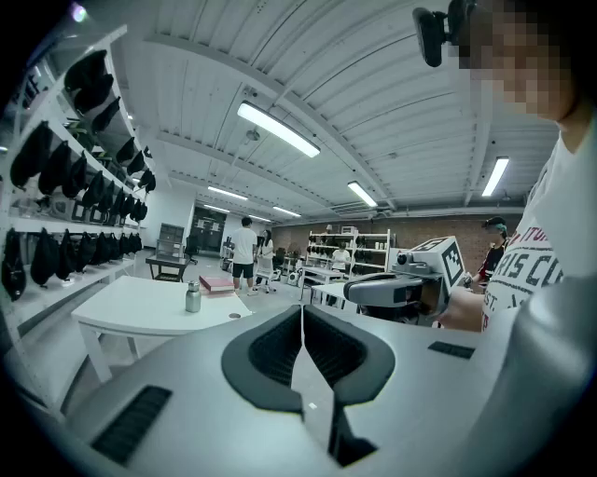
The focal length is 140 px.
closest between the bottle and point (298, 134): The bottle.
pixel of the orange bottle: Not in view.
